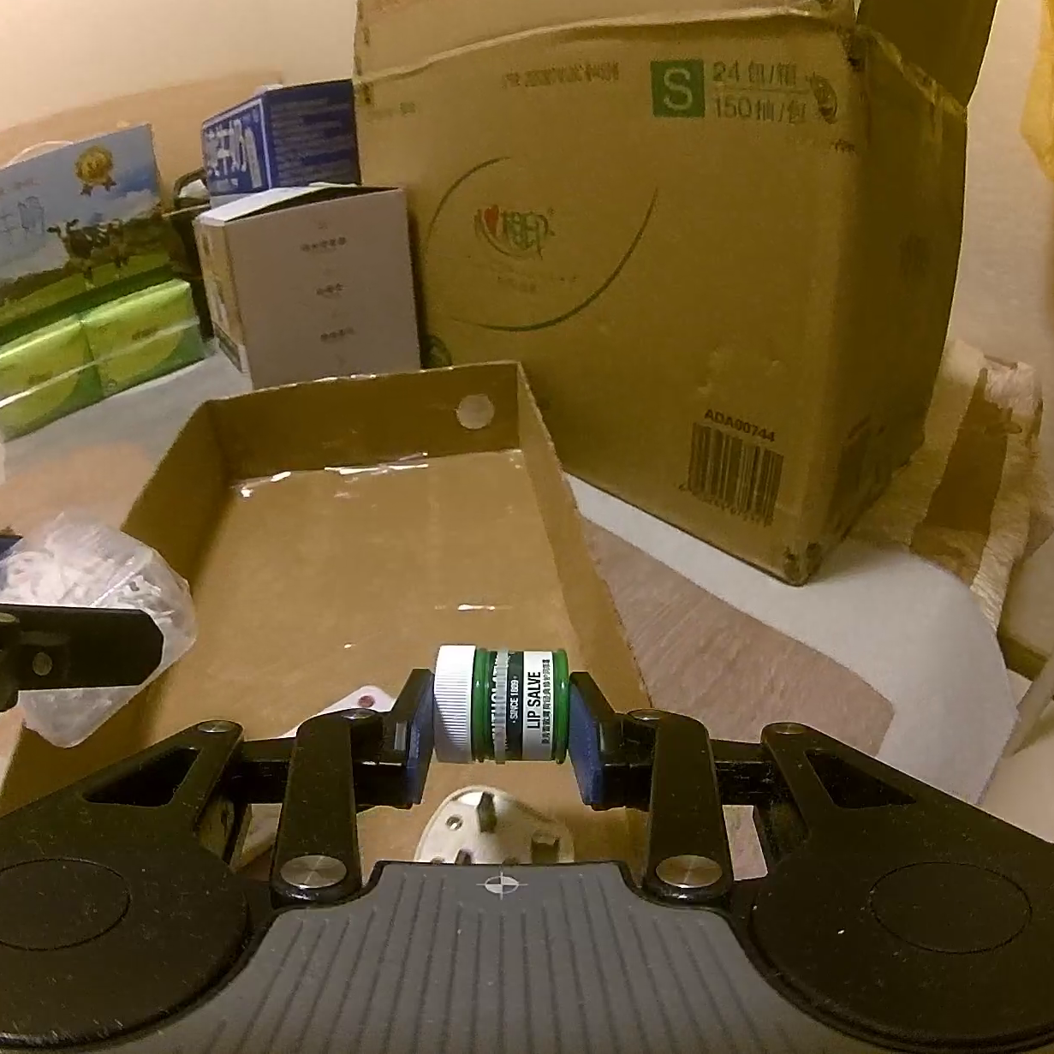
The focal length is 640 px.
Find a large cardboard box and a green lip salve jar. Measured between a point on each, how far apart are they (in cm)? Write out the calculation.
Large cardboard box: pixel (684, 190), depth ≈ 25.3 cm
Green lip salve jar: pixel (499, 704), depth ≈ 12.5 cm
Offset across the image ≈ 20.8 cm
Depth offset = 25.3 - 12.5 = 12.8 cm
Distance = √(offset across the image² + depth offset²) = √(20.8² + 12.8²) = 24.4 cm
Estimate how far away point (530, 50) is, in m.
0.27
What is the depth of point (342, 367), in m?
0.44
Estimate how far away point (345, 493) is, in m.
0.40
